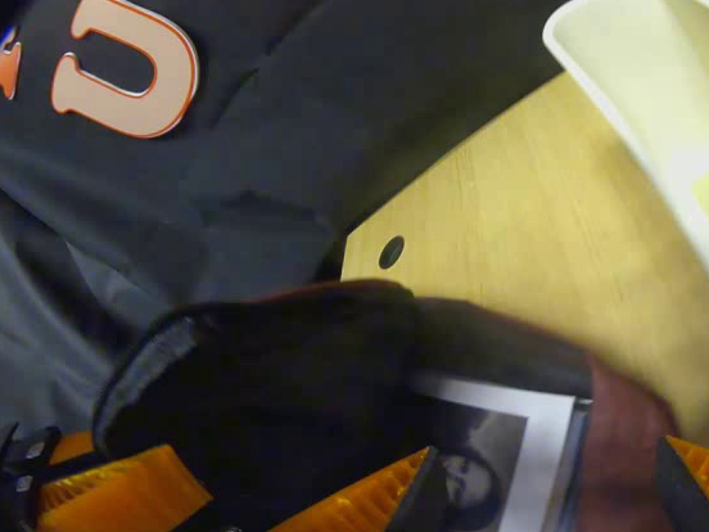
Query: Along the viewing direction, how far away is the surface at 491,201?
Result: 446 millimeters.
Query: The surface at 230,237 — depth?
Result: 722 millimeters.
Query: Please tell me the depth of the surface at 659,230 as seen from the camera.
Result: 246 millimeters.
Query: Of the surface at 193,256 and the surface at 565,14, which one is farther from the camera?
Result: The surface at 193,256.
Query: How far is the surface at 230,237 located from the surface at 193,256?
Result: 82 millimeters.
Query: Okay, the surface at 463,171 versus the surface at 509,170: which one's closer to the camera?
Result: The surface at 509,170.
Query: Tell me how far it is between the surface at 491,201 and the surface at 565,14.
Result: 290 millimeters.
